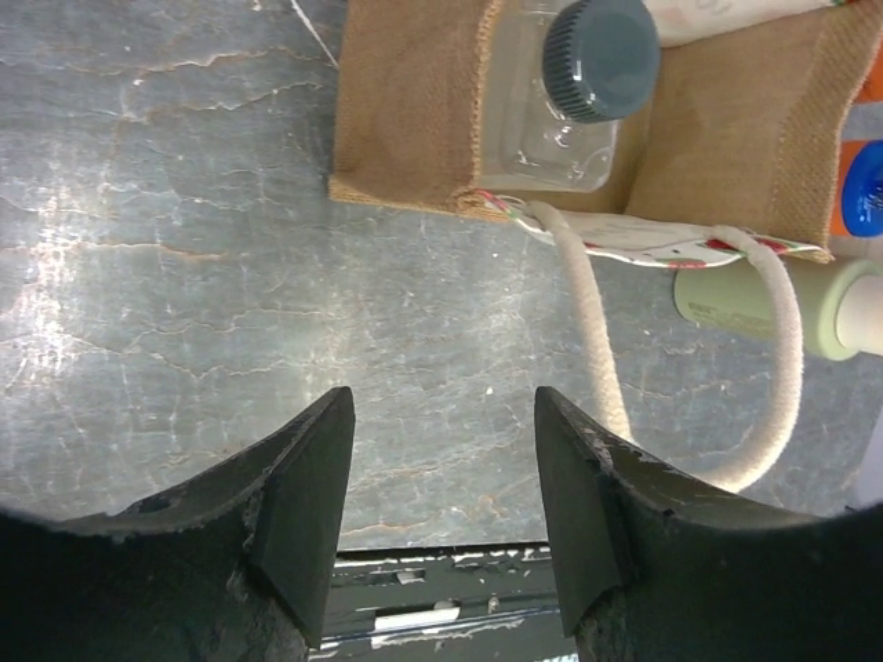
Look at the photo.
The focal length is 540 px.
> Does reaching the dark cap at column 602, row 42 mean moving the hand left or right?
The dark cap at column 602, row 42? right.
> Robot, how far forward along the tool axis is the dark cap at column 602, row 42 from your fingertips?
3.1 inches more.
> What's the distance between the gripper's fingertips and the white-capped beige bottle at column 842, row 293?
Something like 12.2 inches.
